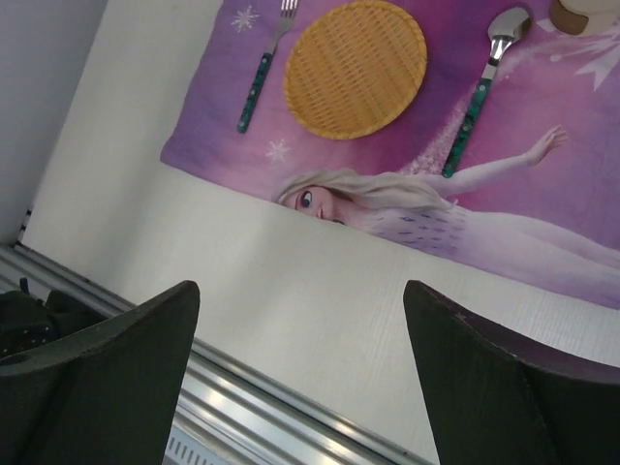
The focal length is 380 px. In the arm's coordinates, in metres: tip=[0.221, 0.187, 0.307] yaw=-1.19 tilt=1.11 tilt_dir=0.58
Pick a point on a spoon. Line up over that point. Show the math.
Spoon: pixel (509, 28)
Spot straight below the gripper: (399, 303)
Gap right in the picture ~ 0.134 m
Gap up in the picture ~ 0.294 m
Picture right, in the arm's axes = (cos(yaw), sin(yaw)) = (cos(-1.19), sin(-1.19)) = (0.372, -0.928)
Picture up, in the arm's axes = (-sin(yaw), cos(yaw)) = (0.928, 0.372)
Move = gap right * picture right + gap up * picture up = 0.134 * (0.372, -0.928) + 0.294 * (0.928, 0.372) = (0.323, -0.015) m
Goal = tip + move = (0.221, 0.187) + (0.323, -0.015) = (0.544, 0.172) m
Distance to move = sqrt(0.323**2 + (-0.015)**2) = 0.323 m
Lined up already (within 0.02 m)? 0.323 >= 0.02, so no
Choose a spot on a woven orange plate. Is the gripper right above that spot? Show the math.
Woven orange plate: pixel (356, 67)
Spot straight below the gripper: (399, 303)
Gap right in the picture ~ -0.038 m
Gap up in the picture ~ 0.288 m
Picture right, in the arm's axes = (cos(yaw), sin(yaw)) = (cos(-1.19), sin(-1.19)) = (0.372, -0.928)
Picture up, in the arm's axes = (-sin(yaw), cos(yaw)) = (0.928, 0.372)
Move = gap right * picture right + gap up * picture up = -0.038 * (0.372, -0.928) + 0.288 * (0.928, 0.372) = (0.253, 0.142) m
Goal = tip + move = (0.221, 0.187) + (0.253, 0.142) = (0.474, 0.329) m
Distance to move = sqrt(0.253**2 + 0.142**2) = 0.290 m
Lined up (within 0.02 m)? 0.290 >= 0.02, so no
